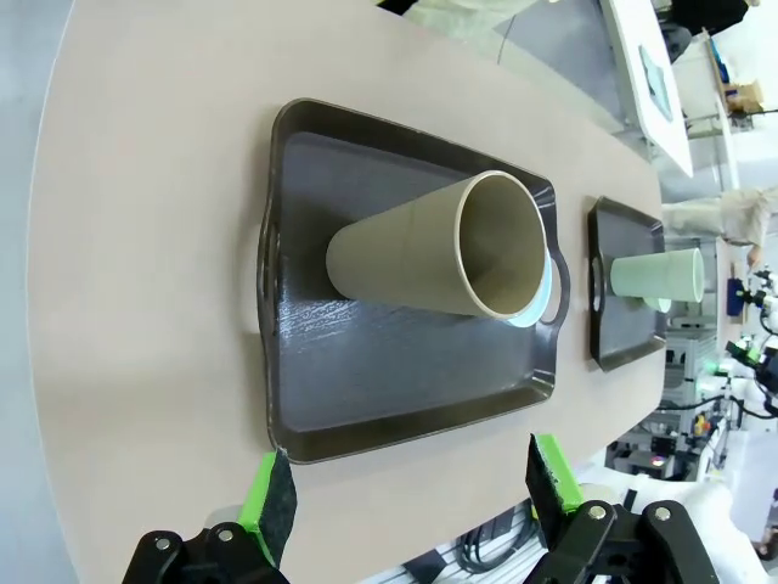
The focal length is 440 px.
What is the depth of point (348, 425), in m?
0.375
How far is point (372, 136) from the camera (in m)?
0.377
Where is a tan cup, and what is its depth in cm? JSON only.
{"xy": [444, 247], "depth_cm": 22.7}
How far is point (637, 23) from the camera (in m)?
1.063
